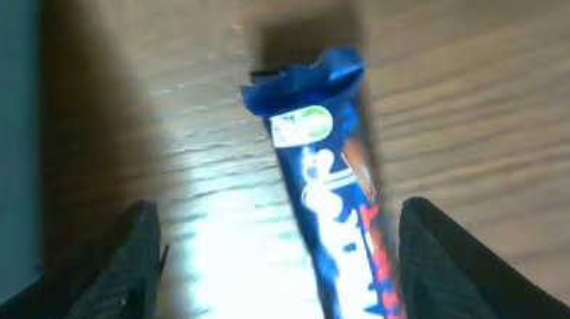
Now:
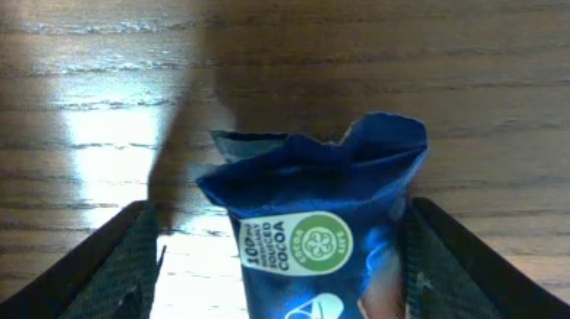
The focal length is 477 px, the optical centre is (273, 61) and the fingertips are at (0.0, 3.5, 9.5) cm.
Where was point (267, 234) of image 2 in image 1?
[286, 124]
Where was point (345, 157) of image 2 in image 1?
[321, 77]
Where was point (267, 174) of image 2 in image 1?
[282, 94]
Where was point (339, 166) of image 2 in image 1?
[319, 82]
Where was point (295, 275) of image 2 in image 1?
[305, 144]
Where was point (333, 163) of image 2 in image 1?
[315, 81]
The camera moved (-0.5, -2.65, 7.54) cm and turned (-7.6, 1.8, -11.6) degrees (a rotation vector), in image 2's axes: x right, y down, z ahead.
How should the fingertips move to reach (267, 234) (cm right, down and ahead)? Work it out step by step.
Same point in image 1: (286, 124)
Lens distortion: small
Without the rotation = (286, 124) rotated by (7.6, -1.8, 11.6) degrees = (265, 61)
Parallax in y = 61 − 234 = -173 px
Pixels from centre = 61 − 61 = 0 px
Depth = (focal length × move down − pixels from centre × move ahead) ÷ parallax = (477 × (-2.65) − 0 × 7.54) ÷ (-173) = (-1264.05 − 0) ÷ (-173) = -1264.05 ÷ (-173) = 7.3 cm
Right of the camera = (x − centre x) × depth ÷ focal length = (267 − 273) × 7.3 ÷ 477 = -0.1 cm
Down from the camera = (y − centre y) × depth ÷ focal length = (234 − 61) × 7.3 ÷ 477 = 2.6 cm
From the fingertips = (right, down, depth) − fingertips = (-0.1, 2.6, 7.3) − (0.0, 3.5, 9.5) = (-0.1, -0.9, -2.2) cm
Would closing now pinch that exact spot? maybe
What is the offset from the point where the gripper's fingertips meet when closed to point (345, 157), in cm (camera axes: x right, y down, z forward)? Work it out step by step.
Same point in image 1: (321, 77)
Lens distortion: small
Without the rotation = (321, 77) rotated by (7.6, -1.8, 11.6) degrees = (308, 22)
Parallax in y = 22 − 157 = -135 px
Pixels from centre = 22 − 61 = -39 px
Depth = (focal length × move down − pixels from centre × move ahead) ÷ parallax = (477 × (-2.65) − (-39) × 7.54) ÷ (-135) = (-1264.05 − (-294.06)) ÷ (-135) = -969.99 ÷ (-135) = 7.2 cm
Right of the camera = (x − centre x) × depth ÷ focal length = (345 − 273) × 7.2 ÷ 477 = 1.1 cm
Down from the camera = (y − centre y) × depth ÷ focal length = (157 − 61) × 7.2 ÷ 477 = 1.4 cm
From the fingertips = (right, down, depth) − fingertips = (1.1, 1.4, 7.2) − (0.0, 3.5, 9.5) = (1.1, -2.1, -2.3) cm
Would closing now pinch that exact spot? no
